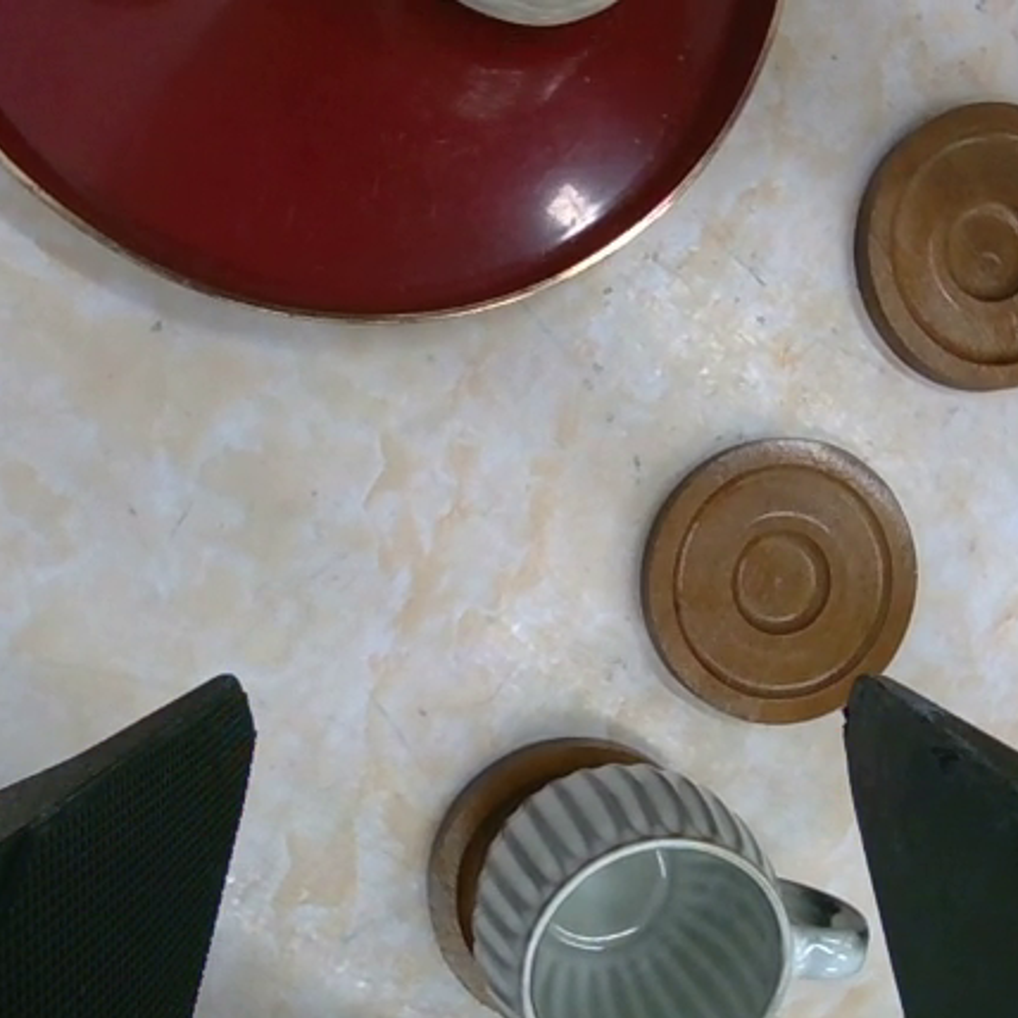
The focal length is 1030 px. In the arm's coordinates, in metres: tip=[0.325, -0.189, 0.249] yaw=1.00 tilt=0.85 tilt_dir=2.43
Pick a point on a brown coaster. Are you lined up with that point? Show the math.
Brown coaster: pixel (988, 215)
Going straight down, the gripper lands at: (449, 605)
Error right in the picture ~ 0.212 m
Error up in the picture ~ 0.151 m
Picture right, in the arm's axes = (cos(yaw), sin(yaw)) = (cos(1.00), sin(1.00)) = (0.540, 0.841)
Picture up, in the arm's axes = (-sin(yaw), cos(yaw)) = (-0.841, 0.540)
Move = error right * picture right + error up * picture up = 0.212 * (0.540, 0.841) + 0.151 * (-0.841, 0.540) = (-0.013, 0.260) m
New position = tip + move = (0.325, -0.189) + (-0.013, 0.260) = (0.312, 0.071) m
Length of the move = sqrt((-0.013)**2 + 0.260**2) = 0.260 m
Lined up (within 0.02 m)? 0.260 >= 0.02, so no
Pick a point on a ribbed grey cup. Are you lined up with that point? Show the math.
Ribbed grey cup: pixel (631, 926)
Going straight down, the gripper lands at: (449, 605)
Error right in the picture ~ 0.066 m
Error up in the picture ~ -0.120 m
Picture right, in the arm's axes = (cos(yaw), sin(yaw)) = (cos(1.00), sin(1.00)) = (0.540, 0.841)
Picture up, in the arm's axes = (-sin(yaw), cos(yaw)) = (-0.841, 0.540)
Move = error right * picture right + error up * picture up = 0.066 * (0.540, 0.841) + (-0.120) * (-0.841, 0.540) = (0.137, -0.009) m
New position = tip + move = (0.325, -0.189) + (0.137, -0.009) = (0.462, -0.198) m
Length of the move = sqrt(0.137**2 + (-0.009)**2) = 0.137 m
Lined up (within 0.02 m)? 0.137 >= 0.02, so no
